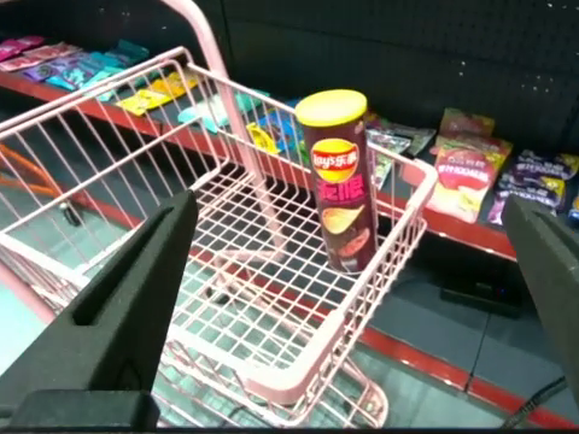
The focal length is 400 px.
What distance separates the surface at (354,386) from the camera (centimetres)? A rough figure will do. 95 centimetres
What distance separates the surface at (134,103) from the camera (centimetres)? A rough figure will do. 103 centimetres
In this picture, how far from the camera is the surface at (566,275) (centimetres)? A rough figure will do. 9 centimetres
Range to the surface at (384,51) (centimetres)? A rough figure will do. 86 centimetres
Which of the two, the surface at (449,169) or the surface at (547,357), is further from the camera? the surface at (547,357)
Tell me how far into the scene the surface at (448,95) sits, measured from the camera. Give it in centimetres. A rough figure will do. 83 centimetres
